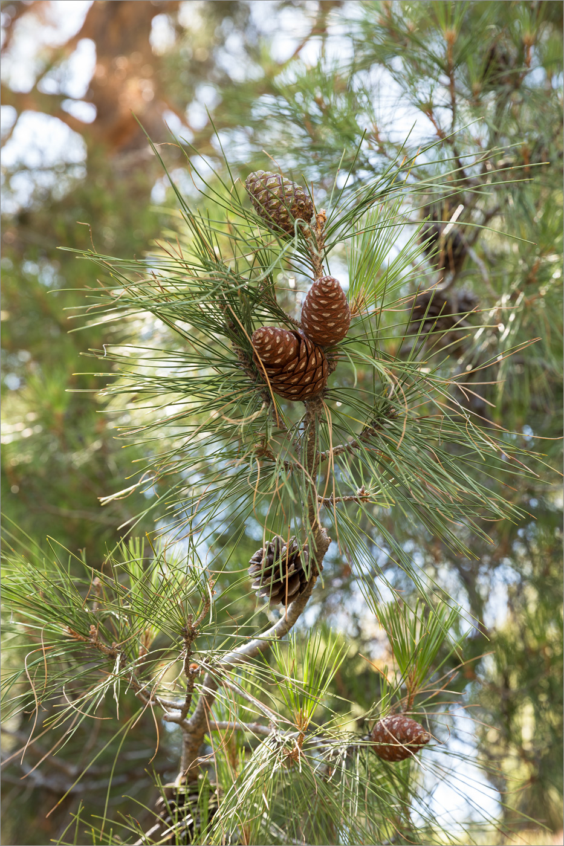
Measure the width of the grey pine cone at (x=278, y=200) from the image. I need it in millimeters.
40

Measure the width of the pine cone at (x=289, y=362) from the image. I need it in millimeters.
46

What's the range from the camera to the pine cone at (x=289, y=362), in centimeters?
59.6

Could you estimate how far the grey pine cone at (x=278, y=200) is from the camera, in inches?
24.8

